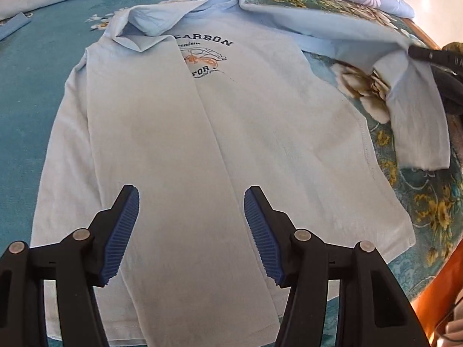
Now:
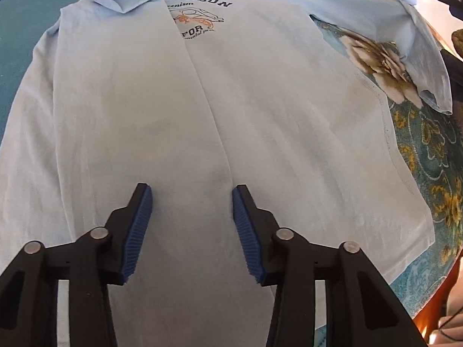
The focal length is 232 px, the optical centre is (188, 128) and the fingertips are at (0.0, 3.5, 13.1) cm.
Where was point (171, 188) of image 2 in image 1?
[185, 202]
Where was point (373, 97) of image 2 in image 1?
[354, 121]
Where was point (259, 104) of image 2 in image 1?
[255, 133]
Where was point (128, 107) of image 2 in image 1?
[151, 138]
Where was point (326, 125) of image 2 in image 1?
[310, 148]
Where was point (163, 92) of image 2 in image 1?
[178, 125]
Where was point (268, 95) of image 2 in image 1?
[262, 126]
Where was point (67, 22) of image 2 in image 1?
[93, 61]
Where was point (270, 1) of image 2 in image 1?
[267, 37]
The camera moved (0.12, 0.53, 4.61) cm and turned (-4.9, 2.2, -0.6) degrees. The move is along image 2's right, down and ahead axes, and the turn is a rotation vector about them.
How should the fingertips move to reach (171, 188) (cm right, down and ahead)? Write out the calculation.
Same point in image 1: (185, 202)
Lens distortion: too large to triangulate
Depth by eye ≈ 12.1 cm
Right of the camera = (x - centre x) * depth / focal length = (171 - 188) * 12.1 / 232 = -0.9 cm
Down from the camera = (y - centre y) * depth / focal length = (188 - 128) * 12.1 / 232 = 3.1 cm
Offset = (right, down, depth) - fingertips = (-0.9, 3.1, 12.1) - (0.0, 3.5, 13.1) = (-0.9, -0.4, -1.0) cm
If I closed now, would that point be between the fingertips? yes
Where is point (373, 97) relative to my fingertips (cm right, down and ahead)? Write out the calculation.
Same point in image 1: (354, 121)
Lens distortion: too large to triangulate
Depth by eye ≈ 15.9 cm
Right of the camera ≈ 16.7 cm
Down from the camera ≈ -2.8 cm
Offset = (right, down, depth) - fingertips = (16.7, -2.8, 15.9) - (0.0, 3.5, 13.1) = (16.7, -6.3, 2.8) cm
If I closed now, would that point be between the fingertips? no
